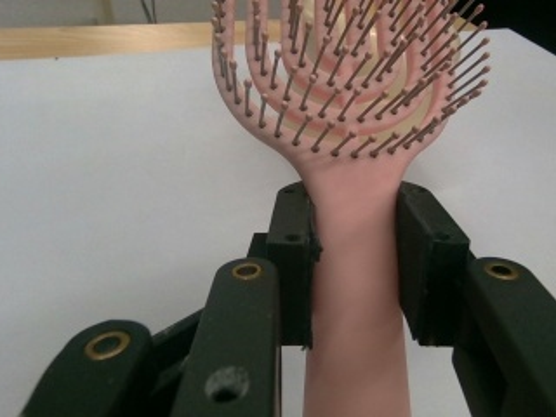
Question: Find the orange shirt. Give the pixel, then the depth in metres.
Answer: No orange shirt in view, so I can't say.

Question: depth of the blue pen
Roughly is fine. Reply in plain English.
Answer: This photo doesn't show any blue pen.

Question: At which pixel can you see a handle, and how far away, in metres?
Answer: column 353, row 261, 0.08 m

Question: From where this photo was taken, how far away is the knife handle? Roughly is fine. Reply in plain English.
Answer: I can't tell, because I don't see any knife handle.

